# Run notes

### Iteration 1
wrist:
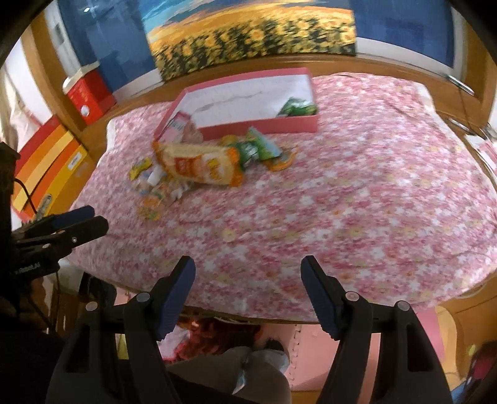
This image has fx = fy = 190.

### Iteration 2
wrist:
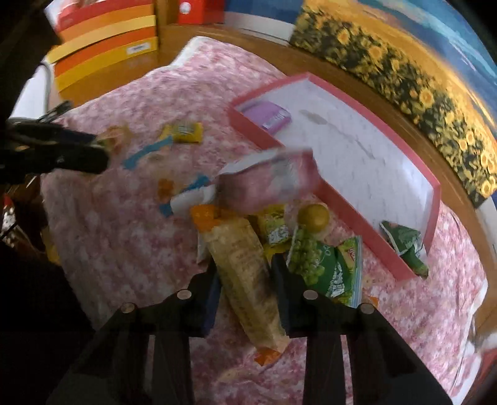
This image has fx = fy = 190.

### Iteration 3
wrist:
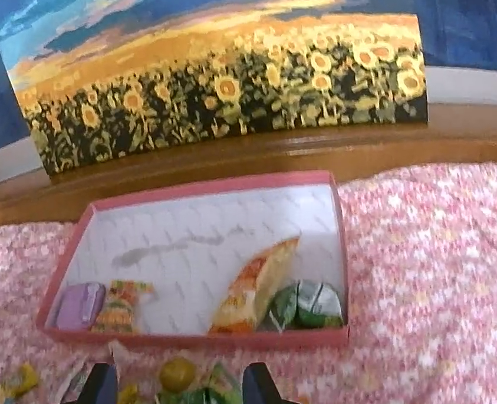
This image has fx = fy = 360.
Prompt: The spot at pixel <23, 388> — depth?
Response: Around 24.2 cm

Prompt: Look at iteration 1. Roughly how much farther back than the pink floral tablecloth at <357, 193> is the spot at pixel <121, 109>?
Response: Around 25.3 cm

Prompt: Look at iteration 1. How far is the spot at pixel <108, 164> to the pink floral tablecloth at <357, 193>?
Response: Around 46.3 cm

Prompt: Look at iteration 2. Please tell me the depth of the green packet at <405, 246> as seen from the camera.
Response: Around 13.1 cm

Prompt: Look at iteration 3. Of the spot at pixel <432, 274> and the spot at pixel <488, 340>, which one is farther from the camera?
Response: The spot at pixel <432, 274>

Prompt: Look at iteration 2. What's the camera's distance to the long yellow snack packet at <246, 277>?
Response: Around 9.8 cm

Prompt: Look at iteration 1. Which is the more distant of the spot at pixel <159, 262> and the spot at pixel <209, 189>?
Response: The spot at pixel <209, 189>

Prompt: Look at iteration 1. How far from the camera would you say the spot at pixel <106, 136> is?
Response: Around 49.9 cm

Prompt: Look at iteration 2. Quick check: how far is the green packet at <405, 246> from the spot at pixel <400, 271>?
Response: Around 2.8 cm

